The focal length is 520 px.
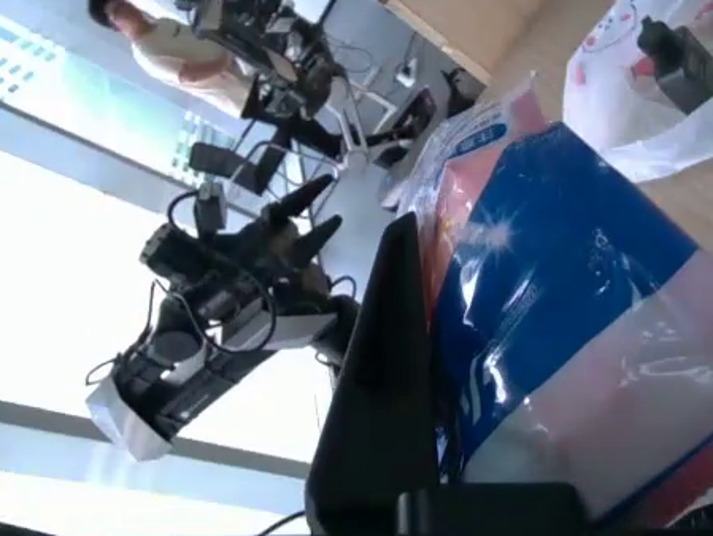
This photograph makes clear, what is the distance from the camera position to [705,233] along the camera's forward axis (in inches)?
19.50

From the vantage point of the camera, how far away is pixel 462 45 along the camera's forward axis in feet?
3.067

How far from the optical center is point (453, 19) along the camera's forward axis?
907 millimetres

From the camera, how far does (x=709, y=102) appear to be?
503mm

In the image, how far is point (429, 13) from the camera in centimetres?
89.8

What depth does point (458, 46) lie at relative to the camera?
0.937m

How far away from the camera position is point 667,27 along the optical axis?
1.635ft

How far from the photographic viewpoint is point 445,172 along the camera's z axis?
0.357 feet

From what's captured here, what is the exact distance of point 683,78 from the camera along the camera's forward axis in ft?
1.665

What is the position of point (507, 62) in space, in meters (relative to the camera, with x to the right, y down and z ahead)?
(0.288, -0.390, 0.955)
